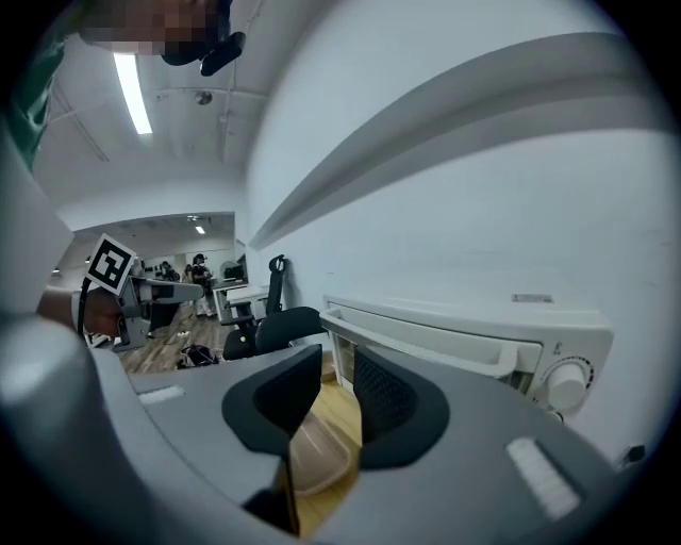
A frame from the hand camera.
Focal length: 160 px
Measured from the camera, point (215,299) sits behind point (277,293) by 5 ft.
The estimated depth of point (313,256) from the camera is 4 ft.
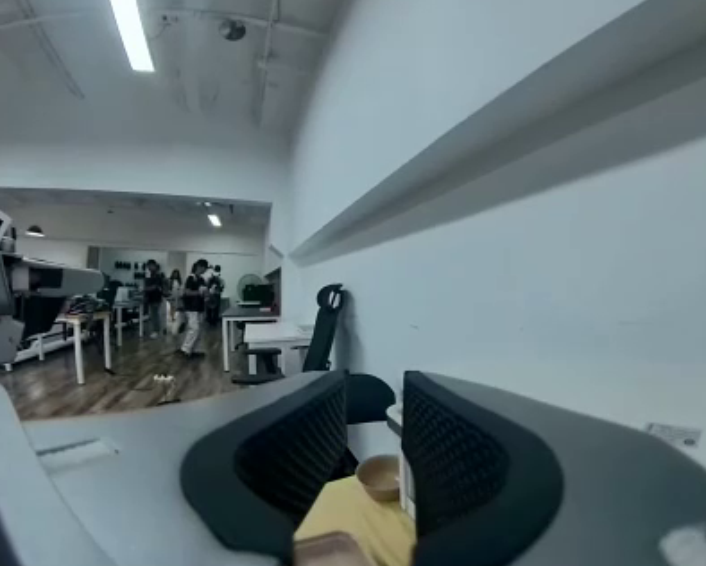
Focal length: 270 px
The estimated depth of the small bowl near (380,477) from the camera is 2 ft.
